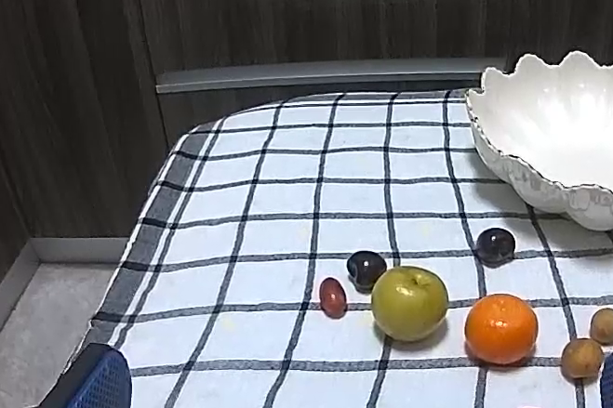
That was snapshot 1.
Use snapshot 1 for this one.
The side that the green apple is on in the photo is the right.
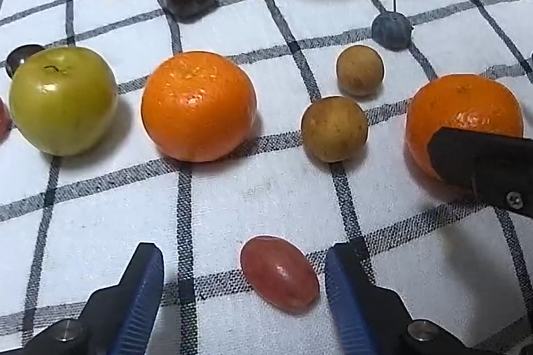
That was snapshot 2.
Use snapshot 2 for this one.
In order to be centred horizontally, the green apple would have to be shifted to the right.
